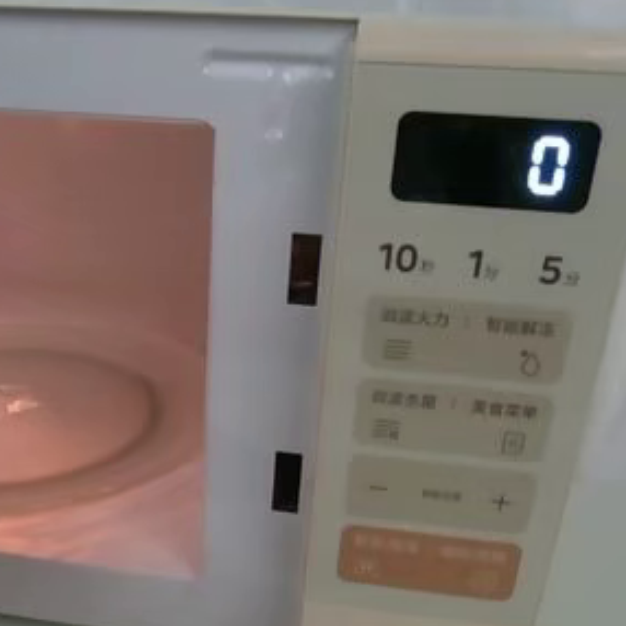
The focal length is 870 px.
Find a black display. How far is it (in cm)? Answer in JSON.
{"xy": [458, 158], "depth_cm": 25.7}
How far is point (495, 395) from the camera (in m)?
0.29
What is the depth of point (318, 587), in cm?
33.6
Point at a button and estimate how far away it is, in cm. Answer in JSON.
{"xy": [395, 491], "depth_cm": 31.2}
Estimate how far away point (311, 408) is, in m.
0.30
